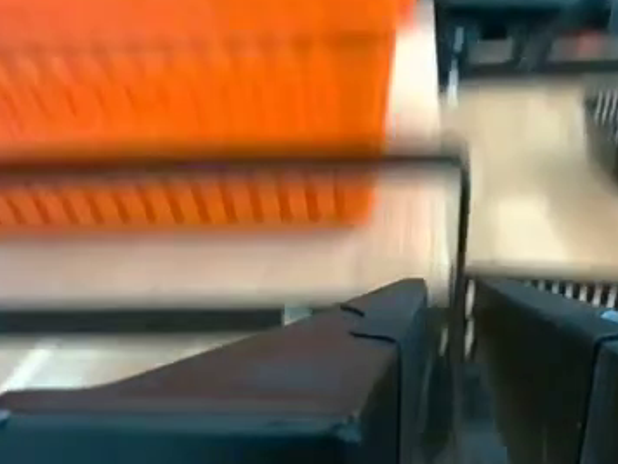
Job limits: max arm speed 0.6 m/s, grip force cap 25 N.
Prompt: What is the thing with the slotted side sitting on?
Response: The slotted orange basket is sitting on a pale shelf or tabletop.

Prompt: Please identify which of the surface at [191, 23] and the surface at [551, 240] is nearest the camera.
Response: surface at [191, 23]

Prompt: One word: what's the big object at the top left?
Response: Basket

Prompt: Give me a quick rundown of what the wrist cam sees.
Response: The view is blurry, with dark gripper jaws across the bottom and a bright orange slotted container at the upper left. A thin dark bar runs across in front of it and bends downward. Pale surfaces and some dark slotted items are visible on the right.

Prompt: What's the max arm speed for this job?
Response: The max arm speed is 0.6 m/s.

